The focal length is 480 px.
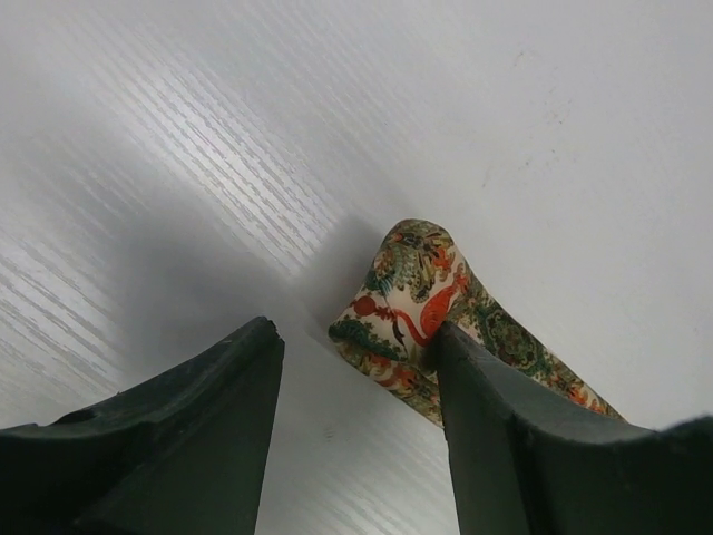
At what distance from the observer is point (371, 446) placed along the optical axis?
6.86 inches

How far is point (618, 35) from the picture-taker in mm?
194

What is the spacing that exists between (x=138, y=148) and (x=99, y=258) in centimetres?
3.3

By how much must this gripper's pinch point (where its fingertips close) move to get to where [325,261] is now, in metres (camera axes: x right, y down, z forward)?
(-0.010, -0.020, 0.013)

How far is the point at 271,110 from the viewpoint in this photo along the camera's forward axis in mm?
151

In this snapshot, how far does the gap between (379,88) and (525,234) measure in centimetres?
7.9

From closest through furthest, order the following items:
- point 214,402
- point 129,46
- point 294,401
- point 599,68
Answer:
point 214,402, point 129,46, point 294,401, point 599,68

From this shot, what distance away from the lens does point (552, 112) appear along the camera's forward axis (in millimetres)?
187

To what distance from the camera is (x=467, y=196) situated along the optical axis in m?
0.178

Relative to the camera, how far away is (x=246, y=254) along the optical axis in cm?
15.3

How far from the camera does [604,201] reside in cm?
20.0

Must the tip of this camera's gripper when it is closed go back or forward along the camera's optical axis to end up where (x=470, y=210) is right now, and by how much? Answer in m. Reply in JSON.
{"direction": "forward", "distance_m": 0.030}

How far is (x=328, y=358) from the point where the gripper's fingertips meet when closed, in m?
0.023

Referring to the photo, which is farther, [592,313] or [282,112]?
[592,313]

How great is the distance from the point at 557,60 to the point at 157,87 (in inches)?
5.74

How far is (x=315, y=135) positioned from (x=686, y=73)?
174mm

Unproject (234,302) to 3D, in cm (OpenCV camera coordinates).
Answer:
(-3.8, 1.1, 15.3)

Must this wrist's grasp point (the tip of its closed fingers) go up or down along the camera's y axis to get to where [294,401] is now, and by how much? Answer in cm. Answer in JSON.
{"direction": "down", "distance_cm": 2.7}

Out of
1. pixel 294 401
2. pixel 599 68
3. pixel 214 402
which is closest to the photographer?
pixel 214 402

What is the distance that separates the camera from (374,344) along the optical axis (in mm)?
140

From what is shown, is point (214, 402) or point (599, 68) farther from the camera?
point (599, 68)

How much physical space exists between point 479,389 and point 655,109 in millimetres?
182

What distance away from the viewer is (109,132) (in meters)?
0.137

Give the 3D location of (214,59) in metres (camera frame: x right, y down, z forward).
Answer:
(-0.042, -0.062, 0.145)

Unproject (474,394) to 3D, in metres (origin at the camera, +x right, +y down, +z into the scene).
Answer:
(0.022, 0.024, 0.090)

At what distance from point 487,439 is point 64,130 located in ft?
0.435

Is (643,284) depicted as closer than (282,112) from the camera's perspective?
No
